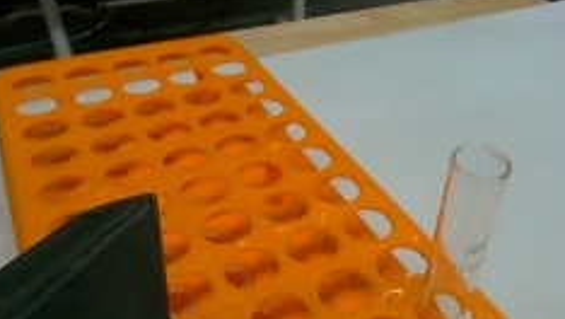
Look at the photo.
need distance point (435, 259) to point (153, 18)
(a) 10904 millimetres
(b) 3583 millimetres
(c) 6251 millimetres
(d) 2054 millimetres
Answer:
d
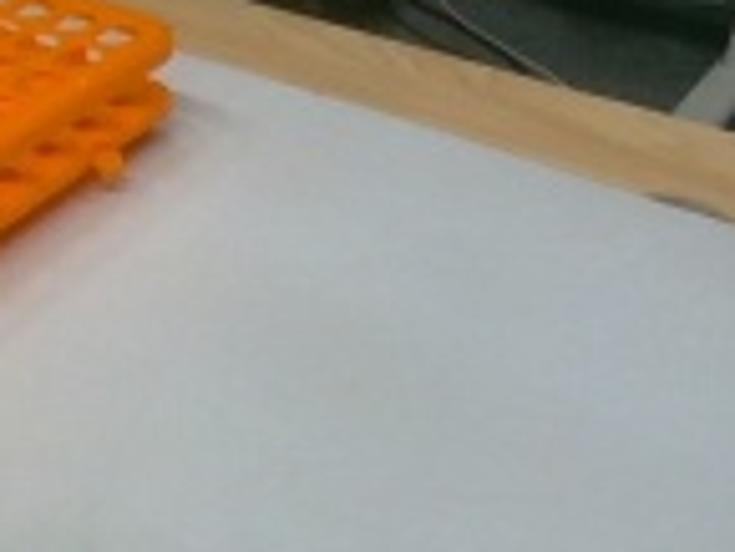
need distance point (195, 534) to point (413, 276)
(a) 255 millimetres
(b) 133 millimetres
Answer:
b
